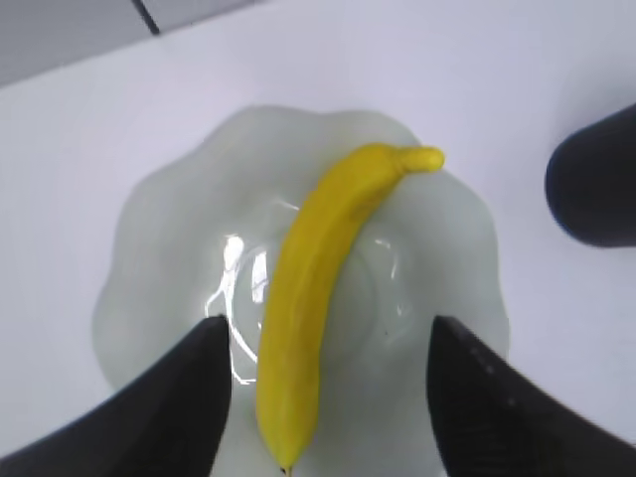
**Question:** depth from camera for the banana
**Answer:** 11.2 in

**Question:** Sideways, where's the plate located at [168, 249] compared to the fingertips?
**Answer:** 3.5 in to the left

**Question:** How far is the plate beyond where the jaws currently end, along the gripper axis?
**Answer:** 6.1 in

